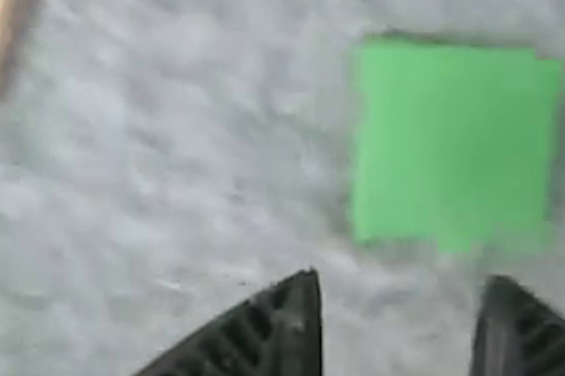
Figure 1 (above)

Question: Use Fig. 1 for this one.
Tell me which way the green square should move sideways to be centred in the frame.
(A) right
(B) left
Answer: (B)

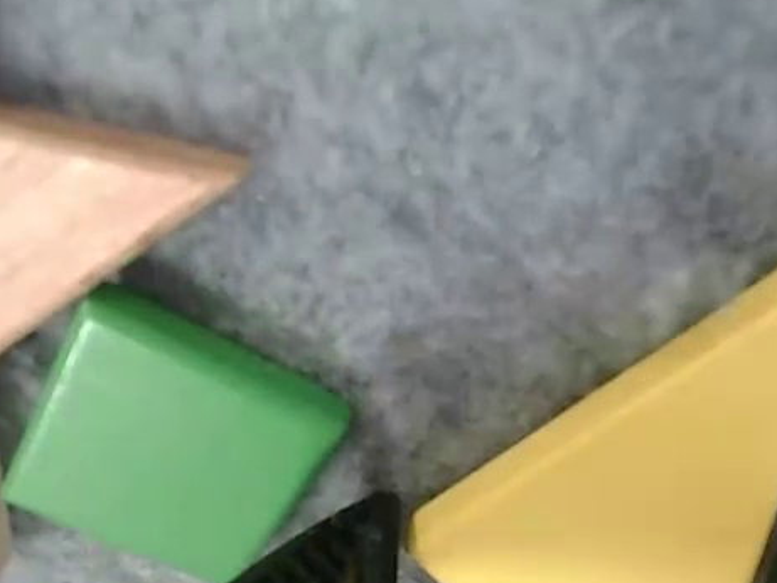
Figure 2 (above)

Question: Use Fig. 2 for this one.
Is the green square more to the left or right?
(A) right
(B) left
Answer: (B)

